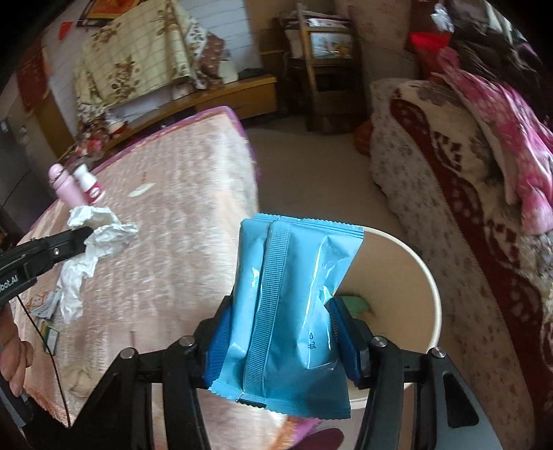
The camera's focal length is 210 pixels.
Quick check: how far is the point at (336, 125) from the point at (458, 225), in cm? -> I get 107.7 cm.
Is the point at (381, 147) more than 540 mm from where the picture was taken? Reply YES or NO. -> YES
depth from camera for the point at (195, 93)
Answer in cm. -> 118.1 cm or so.
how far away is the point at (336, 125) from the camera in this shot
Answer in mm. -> It's roughly 1158 mm from the lens.
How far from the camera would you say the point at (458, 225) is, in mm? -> About 346 mm.
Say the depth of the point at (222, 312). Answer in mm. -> Around 93 mm.
